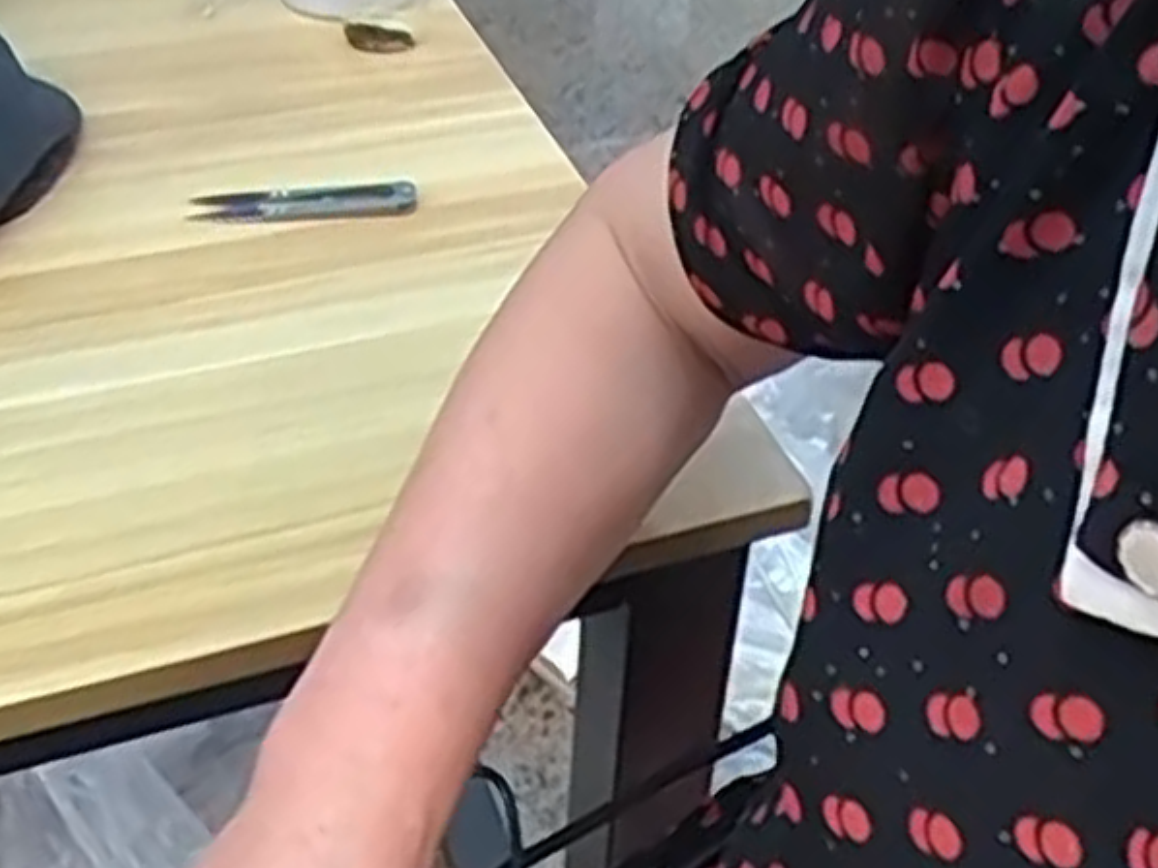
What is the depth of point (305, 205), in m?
0.604
